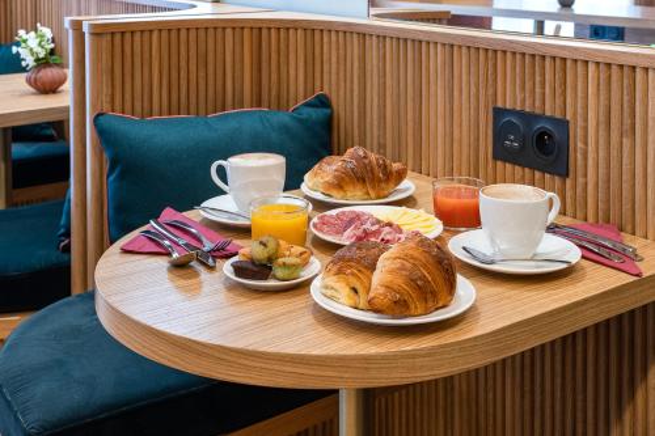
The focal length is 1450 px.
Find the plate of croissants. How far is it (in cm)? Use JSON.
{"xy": [393, 283], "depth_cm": 175.1}
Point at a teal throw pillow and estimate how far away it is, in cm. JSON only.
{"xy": [191, 153], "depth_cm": 257.1}
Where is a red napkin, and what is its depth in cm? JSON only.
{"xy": [159, 249], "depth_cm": 203.7}
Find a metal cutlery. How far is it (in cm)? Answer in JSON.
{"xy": [495, 259], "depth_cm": 193.9}
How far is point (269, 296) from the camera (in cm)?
187.2
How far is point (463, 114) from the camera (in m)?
2.426
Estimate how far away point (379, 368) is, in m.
1.702
